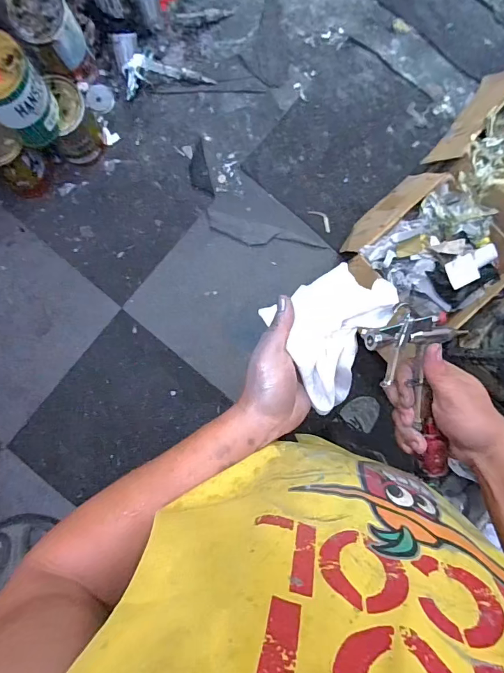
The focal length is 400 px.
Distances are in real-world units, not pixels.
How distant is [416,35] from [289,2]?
446 mm

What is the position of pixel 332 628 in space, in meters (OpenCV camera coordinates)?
(0.041, 0.148, 0.195)

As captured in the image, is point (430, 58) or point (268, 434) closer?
point (268, 434)

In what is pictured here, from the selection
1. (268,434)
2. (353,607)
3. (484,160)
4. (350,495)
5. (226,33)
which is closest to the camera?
(353,607)

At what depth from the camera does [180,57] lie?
137.1cm

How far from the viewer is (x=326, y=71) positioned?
1.429 m

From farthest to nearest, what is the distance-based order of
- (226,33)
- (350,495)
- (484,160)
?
(226,33) > (484,160) > (350,495)

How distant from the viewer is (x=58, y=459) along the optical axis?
4.441ft

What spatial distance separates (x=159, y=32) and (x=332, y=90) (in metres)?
0.602

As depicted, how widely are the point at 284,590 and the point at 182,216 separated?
4.352 ft

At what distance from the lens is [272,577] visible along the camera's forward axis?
0.717 ft

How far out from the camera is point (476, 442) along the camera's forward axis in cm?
38.1

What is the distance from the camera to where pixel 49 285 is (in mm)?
1383

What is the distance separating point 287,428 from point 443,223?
1.009 metres

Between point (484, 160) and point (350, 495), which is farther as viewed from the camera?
point (484, 160)

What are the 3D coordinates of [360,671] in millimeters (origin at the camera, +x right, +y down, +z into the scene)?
(50, 155, 177)

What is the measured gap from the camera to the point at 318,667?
174 mm

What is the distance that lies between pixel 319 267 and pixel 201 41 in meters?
0.855

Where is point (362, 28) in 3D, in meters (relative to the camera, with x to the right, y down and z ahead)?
(0.378, -1.049, 1.433)

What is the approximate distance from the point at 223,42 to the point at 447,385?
1475mm

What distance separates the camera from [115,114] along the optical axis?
1.382 metres

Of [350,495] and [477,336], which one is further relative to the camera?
[477,336]

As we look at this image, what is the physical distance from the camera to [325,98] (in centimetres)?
141.5
